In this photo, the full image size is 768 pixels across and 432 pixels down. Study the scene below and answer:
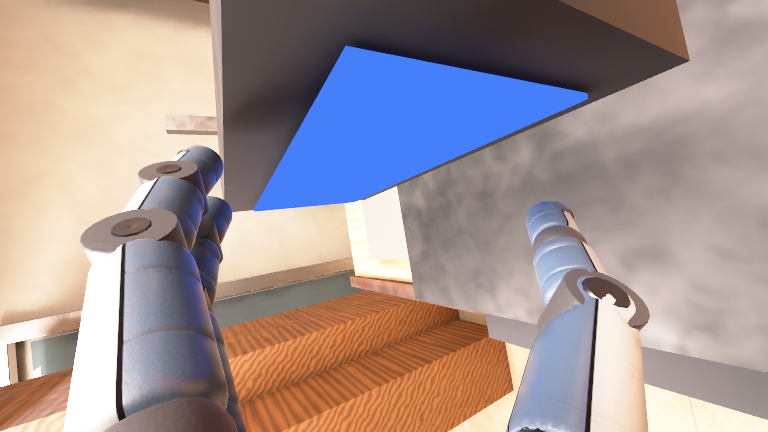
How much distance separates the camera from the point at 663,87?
207 mm

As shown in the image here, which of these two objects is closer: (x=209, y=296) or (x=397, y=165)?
(x=209, y=296)

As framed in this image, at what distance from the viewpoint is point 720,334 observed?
0.642ft

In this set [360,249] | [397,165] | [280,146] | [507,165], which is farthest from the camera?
[360,249]

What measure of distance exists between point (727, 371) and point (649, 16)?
0.328 metres

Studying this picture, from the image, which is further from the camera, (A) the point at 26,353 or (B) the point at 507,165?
(A) the point at 26,353

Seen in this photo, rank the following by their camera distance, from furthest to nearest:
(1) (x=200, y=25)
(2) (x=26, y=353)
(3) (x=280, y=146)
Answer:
1. (1) (x=200, y=25)
2. (2) (x=26, y=353)
3. (3) (x=280, y=146)

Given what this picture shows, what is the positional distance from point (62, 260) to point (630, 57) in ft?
10.064

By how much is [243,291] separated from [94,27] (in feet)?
7.913

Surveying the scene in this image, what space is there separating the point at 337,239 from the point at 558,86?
2.955 m

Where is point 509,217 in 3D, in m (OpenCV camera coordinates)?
(0.143, 0.002, 0.329)

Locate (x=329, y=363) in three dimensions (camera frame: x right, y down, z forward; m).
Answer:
(-0.303, 0.819, 1.597)

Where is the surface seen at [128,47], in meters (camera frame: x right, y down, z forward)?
(-2.108, -1.390, 2.374)

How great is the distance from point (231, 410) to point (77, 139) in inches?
123.53

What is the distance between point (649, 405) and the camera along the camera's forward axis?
1163 mm

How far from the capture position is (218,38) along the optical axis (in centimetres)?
8.5

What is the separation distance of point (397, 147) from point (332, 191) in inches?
5.17

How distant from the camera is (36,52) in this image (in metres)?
2.105

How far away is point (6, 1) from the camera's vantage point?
2065mm

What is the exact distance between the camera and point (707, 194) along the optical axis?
19.4 centimetres

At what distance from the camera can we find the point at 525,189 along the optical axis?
0.308 meters

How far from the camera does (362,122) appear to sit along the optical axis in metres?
0.128

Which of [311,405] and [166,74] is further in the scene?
[166,74]
